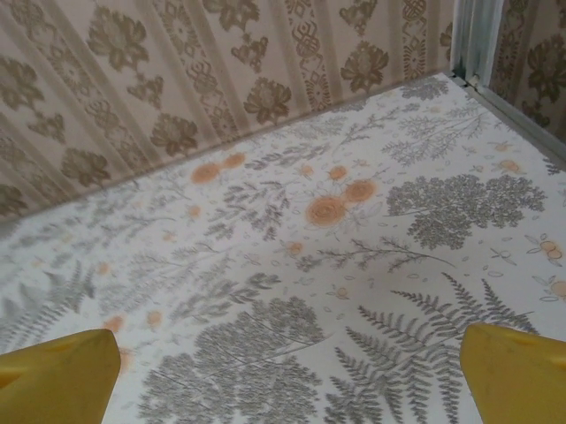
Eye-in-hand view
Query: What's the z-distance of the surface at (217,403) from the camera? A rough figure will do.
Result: 255 millimetres
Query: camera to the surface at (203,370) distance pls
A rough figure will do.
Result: 274 millimetres
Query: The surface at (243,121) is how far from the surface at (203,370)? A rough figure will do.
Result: 339 millimetres
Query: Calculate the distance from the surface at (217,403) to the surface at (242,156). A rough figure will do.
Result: 291 millimetres
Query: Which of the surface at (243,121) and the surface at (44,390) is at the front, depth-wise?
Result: the surface at (44,390)
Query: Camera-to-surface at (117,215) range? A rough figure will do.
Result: 439 millimetres
